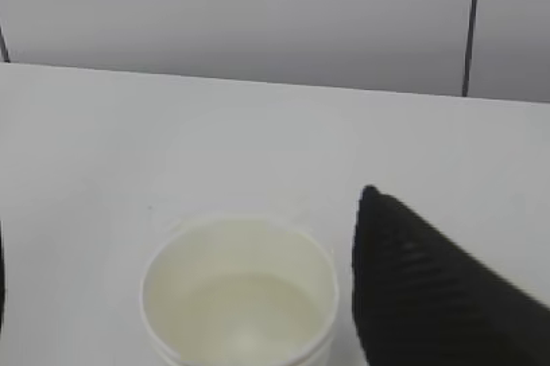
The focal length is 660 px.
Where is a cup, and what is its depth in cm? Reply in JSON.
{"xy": [239, 292], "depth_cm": 27.4}
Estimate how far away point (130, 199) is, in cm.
42.9
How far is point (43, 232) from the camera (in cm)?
41.4
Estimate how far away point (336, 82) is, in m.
0.56
